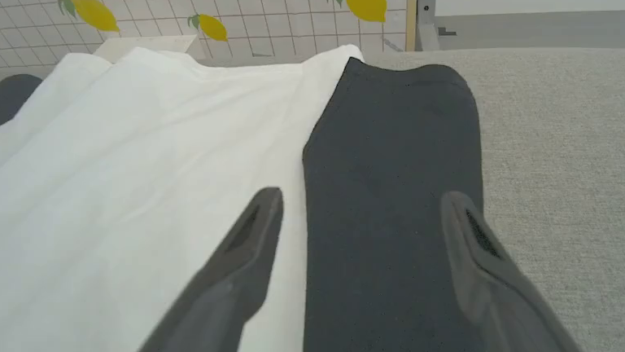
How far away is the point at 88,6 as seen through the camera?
904mm

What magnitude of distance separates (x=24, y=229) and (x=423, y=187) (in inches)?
8.91

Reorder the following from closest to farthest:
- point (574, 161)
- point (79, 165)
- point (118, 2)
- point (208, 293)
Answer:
point (208, 293)
point (574, 161)
point (79, 165)
point (118, 2)

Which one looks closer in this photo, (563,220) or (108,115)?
(563,220)

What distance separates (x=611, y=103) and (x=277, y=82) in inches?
9.91

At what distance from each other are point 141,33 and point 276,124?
31.33 inches

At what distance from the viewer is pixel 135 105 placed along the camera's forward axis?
12.24 inches

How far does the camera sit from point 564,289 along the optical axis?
17.8 centimetres

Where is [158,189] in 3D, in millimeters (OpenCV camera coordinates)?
(-93, 8, 253)

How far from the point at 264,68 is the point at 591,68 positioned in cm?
27.4

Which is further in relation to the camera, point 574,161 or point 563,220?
point 574,161

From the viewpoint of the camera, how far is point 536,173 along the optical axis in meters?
0.227

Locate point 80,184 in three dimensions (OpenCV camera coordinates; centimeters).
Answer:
(-14.2, 0.5, 25.7)

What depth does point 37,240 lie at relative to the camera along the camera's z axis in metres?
0.233

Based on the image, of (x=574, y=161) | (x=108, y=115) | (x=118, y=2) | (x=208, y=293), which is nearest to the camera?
(x=208, y=293)

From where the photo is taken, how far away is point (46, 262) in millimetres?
225

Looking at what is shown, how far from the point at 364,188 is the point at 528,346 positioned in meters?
0.164

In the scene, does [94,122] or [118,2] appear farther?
[118,2]

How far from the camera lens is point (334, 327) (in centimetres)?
17.3

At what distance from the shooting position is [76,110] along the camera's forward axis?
0.971 ft

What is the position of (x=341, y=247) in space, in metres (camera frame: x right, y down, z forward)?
(0.015, 0.036, 0.202)

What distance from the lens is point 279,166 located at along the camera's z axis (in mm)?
255

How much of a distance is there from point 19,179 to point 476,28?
100.1cm
